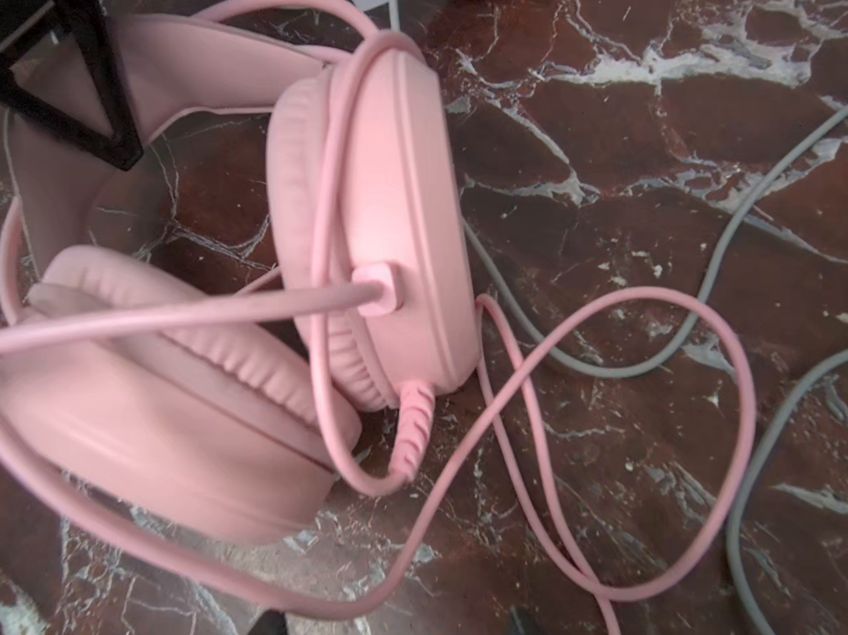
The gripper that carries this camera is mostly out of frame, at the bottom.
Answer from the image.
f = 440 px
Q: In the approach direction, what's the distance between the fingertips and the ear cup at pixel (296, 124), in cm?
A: 7.1
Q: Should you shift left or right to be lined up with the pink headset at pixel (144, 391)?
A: left
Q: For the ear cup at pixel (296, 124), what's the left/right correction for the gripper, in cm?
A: left 2.3
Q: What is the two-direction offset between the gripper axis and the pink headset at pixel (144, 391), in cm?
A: left 5.1 / up 4.4
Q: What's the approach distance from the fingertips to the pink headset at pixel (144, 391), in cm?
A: 2.1
